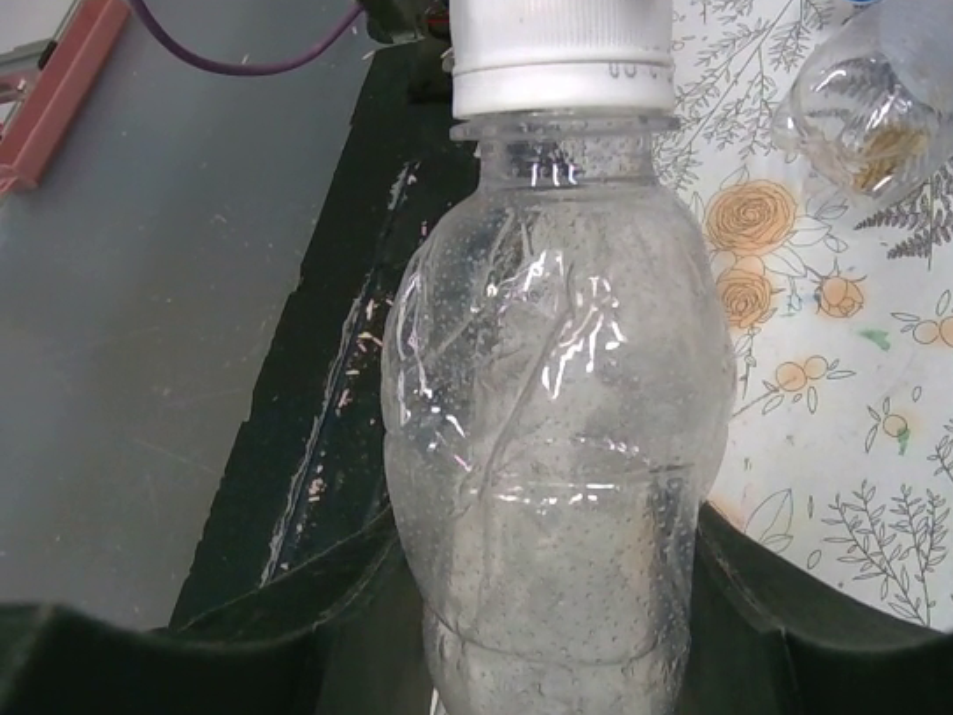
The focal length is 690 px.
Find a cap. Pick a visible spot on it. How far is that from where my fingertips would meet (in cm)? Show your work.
Where the fingertips would meet: pixel (555, 491), depth ~ 14.9 cm
Cap: pixel (544, 43), depth ~ 8.2 cm
Ahead = object depth - fingertip depth = 8.2 - 14.9 = -6.7 cm
Right of the fingertips ~ -0.1 cm
Down from the fingertips ~ -6.2 cm
Distance = sqrt(ahead**2 + right**2 + down**2) = sqrt((-6.7)**2 + (-0.1)**2 + (-6.2)**2) = 9.1 cm
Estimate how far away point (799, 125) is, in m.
0.263
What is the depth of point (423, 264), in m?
0.098
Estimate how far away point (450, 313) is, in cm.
9.2
